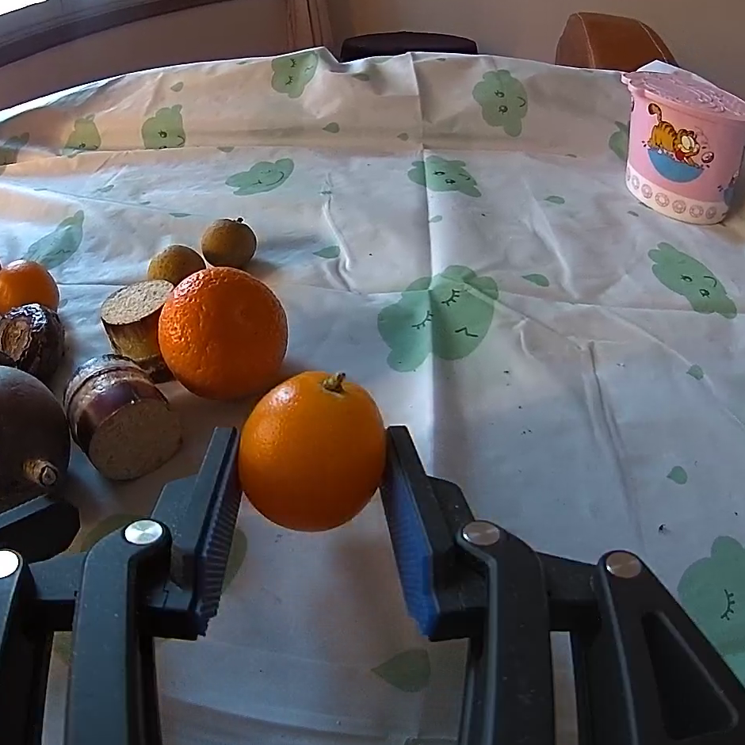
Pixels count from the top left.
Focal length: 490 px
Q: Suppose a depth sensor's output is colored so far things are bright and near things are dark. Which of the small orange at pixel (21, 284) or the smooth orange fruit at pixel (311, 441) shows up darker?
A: the smooth orange fruit
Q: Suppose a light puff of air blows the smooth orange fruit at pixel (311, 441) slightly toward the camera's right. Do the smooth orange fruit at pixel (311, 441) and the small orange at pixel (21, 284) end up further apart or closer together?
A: further apart
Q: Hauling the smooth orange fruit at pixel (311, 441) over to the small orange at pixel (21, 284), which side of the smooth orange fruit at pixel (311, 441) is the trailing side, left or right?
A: right
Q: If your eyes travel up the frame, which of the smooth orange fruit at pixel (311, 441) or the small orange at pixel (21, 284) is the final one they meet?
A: the small orange
